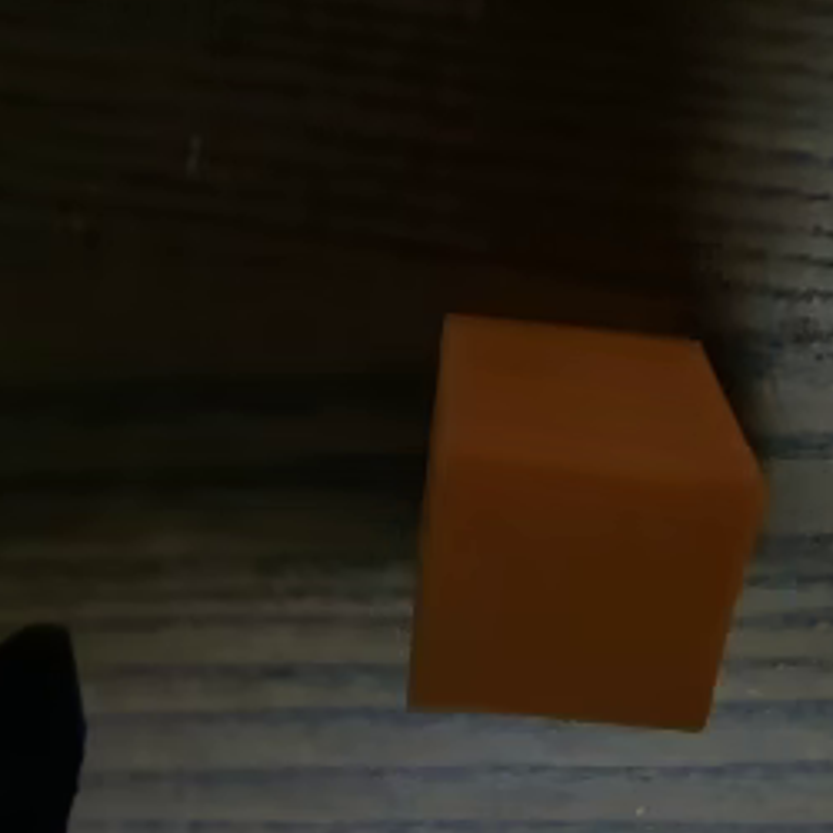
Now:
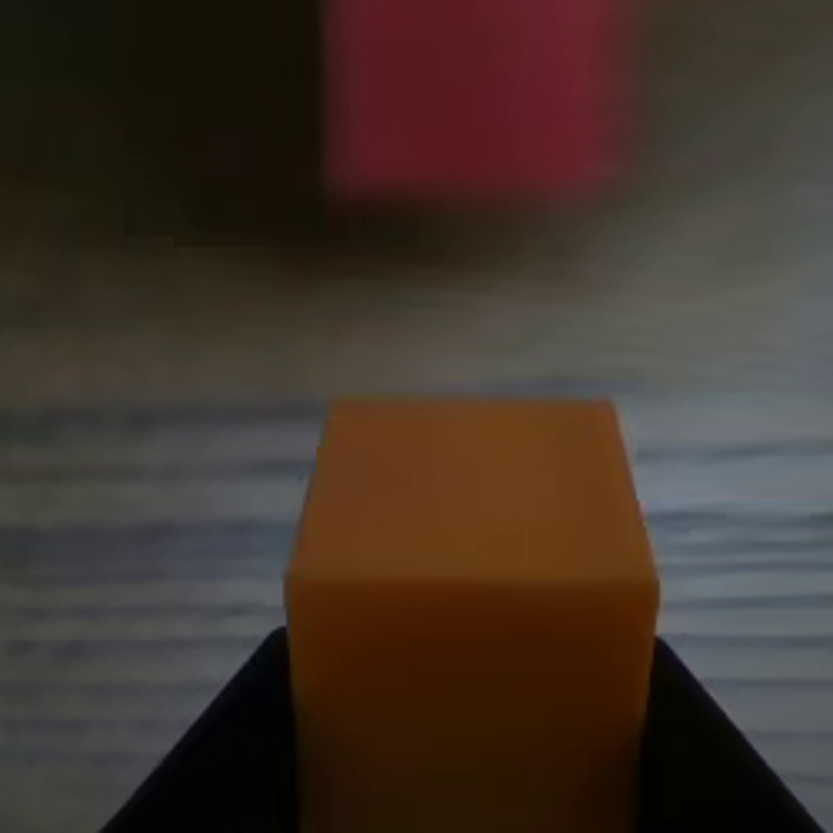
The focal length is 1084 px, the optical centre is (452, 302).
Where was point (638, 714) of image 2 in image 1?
on the gripper
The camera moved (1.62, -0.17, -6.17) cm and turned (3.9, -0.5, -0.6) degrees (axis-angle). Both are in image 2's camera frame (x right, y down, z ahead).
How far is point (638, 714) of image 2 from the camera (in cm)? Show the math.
Match in image 1: it moves with the camera, so can't triangulate
Estimated depth ~ 8.4 cm
